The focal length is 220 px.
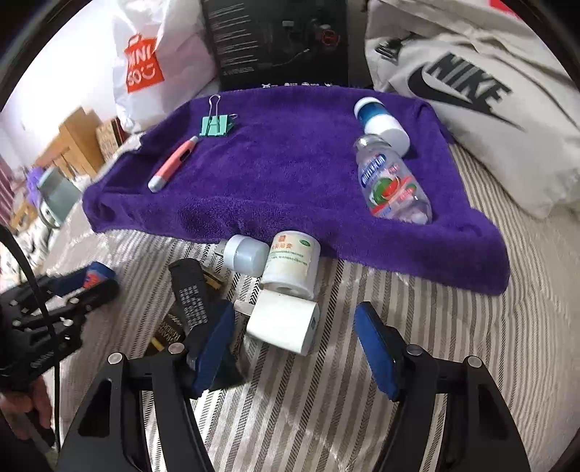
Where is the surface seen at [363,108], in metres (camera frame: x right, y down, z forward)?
(0.069, -0.138, 0.186)

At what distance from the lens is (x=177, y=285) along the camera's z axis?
116mm

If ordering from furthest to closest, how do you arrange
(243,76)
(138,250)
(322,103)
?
(243,76) > (322,103) > (138,250)

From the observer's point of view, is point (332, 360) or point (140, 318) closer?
point (332, 360)

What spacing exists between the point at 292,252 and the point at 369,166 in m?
0.084

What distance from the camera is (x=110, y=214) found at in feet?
0.571

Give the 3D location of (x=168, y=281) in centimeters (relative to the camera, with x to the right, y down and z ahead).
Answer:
(-9.3, 2.5, 14.5)

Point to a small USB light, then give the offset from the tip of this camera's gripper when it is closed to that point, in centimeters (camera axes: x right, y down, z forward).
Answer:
[241,254], offset (-3.1, -3.2, -0.4)

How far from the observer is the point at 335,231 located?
11.5cm

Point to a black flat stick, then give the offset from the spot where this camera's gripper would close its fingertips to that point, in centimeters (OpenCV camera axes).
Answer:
(192, 294), offset (-5.9, -0.9, -1.4)

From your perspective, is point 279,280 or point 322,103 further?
point 322,103

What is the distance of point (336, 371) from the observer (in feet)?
0.341

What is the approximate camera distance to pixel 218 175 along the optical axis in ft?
0.630

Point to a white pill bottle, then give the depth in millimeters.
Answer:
(292, 263), 111 millimeters

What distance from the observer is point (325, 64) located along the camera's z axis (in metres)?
0.236

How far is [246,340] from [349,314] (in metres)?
0.061

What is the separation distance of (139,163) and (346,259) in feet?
0.823

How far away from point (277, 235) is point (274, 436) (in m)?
0.113

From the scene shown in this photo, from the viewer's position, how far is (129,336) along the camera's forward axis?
124 mm

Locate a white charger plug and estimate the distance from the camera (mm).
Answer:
(286,323), 97 mm

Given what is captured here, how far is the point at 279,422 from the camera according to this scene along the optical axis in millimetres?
91
